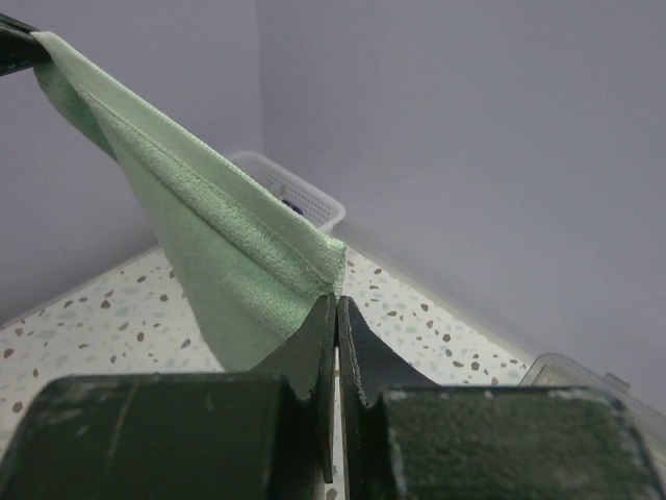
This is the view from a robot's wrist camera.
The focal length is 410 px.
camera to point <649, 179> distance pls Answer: 49.2 cm.
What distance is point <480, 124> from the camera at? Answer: Point <480, 124> sits about 60.8 cm away.
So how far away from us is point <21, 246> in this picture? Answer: About 73.3 cm from the camera.
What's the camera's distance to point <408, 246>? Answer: It's 83.7 cm away.
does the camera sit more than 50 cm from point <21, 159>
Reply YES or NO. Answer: YES
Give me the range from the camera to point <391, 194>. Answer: 80.3 cm or so.
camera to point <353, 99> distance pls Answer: It's about 75.9 cm away.
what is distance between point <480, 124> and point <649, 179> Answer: They're about 22.9 cm apart.
